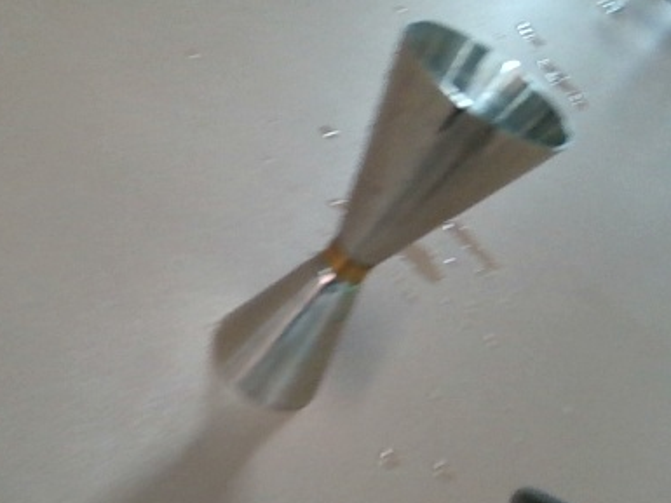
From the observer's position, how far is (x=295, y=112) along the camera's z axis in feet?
1.208

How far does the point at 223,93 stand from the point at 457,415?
19.3cm

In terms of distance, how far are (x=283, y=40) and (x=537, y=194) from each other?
0.640ft

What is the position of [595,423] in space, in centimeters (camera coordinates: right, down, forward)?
(11.8, 7.9, 31.8)

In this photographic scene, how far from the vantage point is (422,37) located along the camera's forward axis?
17.3 cm

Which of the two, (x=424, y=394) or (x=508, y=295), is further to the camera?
(x=508, y=295)

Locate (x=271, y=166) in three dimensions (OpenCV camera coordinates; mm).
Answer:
(-31, -40, 321)

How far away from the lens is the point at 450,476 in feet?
0.800

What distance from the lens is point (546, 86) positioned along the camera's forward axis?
66.3cm

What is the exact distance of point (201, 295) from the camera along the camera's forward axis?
9.40 inches

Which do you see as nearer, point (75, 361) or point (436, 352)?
point (75, 361)

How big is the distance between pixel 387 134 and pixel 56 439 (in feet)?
0.384

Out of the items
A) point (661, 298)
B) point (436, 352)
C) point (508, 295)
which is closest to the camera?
point (436, 352)

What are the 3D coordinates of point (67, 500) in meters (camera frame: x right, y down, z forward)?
(-0.069, 0.064, 0.162)

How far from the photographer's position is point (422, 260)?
33.4 cm

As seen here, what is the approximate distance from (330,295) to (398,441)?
72 millimetres

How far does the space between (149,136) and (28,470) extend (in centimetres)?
16.2

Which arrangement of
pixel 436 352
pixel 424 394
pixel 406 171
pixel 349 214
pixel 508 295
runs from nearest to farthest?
1. pixel 406 171
2. pixel 349 214
3. pixel 424 394
4. pixel 436 352
5. pixel 508 295

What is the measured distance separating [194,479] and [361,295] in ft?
0.406

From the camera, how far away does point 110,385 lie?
0.193 m

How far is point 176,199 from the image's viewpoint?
267mm

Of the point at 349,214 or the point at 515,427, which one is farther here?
the point at 515,427

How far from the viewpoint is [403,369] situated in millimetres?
270
